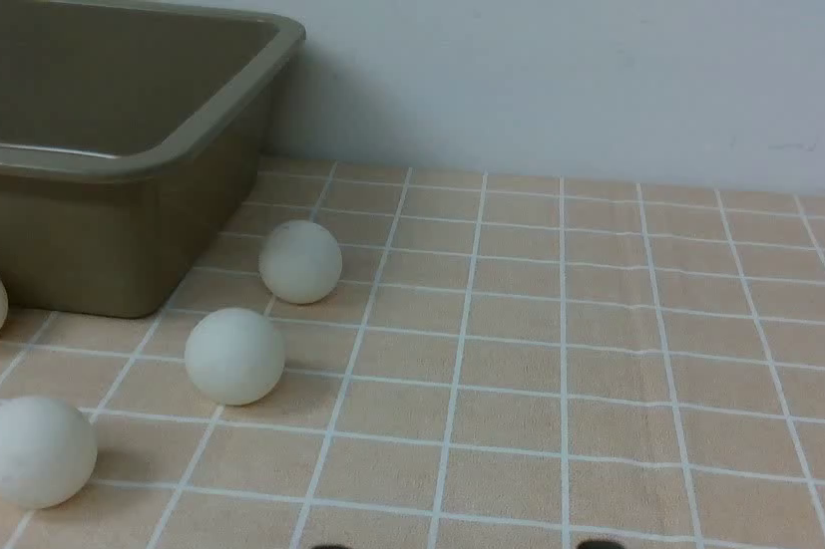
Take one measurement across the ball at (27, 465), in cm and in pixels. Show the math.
True size ≈ 3.8 cm
Opposite edges: (9, 501), (60, 400)
Size in pixels = √((60 - 9)² + (501 - 400)²) = 113 px
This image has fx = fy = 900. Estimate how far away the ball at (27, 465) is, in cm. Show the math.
Depth = focal length · true size / size in pixels = 900 · 3.8 / 113 = 30.3 cm
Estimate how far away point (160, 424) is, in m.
0.372
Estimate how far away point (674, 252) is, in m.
0.511
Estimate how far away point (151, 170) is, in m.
0.356
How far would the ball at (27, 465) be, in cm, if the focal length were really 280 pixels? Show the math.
Depth = focal length · true size / size in pixels = 280 · 3.8 / 113 = 9.4 cm
